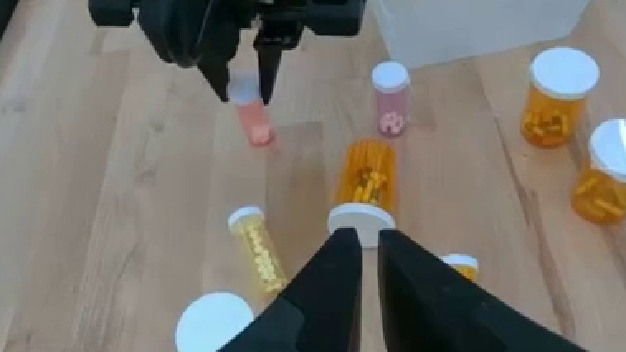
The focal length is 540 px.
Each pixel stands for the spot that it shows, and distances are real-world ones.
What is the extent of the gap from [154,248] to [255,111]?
129mm

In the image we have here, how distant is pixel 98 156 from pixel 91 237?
0.268ft

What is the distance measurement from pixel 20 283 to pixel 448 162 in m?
0.337

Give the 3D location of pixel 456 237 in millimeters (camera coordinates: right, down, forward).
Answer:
(101, 43, 375)

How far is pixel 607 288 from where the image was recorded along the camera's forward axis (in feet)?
1.117

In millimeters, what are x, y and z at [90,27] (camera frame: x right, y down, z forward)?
(-240, -160, 573)

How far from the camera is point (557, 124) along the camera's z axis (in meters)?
0.389

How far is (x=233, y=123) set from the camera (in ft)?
1.530

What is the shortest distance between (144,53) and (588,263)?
0.436 metres

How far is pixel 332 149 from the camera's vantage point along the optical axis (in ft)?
1.426

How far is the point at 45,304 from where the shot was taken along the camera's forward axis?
1.286 ft

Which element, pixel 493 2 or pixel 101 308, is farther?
pixel 493 2

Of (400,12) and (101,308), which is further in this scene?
(400,12)

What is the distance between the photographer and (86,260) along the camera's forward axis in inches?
16.06

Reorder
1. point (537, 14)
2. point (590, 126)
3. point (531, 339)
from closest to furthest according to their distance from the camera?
point (531, 339)
point (590, 126)
point (537, 14)

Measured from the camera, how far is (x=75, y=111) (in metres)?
0.502

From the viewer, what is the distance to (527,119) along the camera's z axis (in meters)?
0.405

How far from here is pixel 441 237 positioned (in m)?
0.377

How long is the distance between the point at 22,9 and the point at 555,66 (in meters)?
0.571

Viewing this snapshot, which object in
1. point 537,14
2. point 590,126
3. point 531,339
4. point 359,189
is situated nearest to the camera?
point 531,339

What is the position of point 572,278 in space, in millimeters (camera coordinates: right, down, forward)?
(170, 67, 348)

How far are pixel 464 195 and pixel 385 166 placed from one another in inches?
2.49
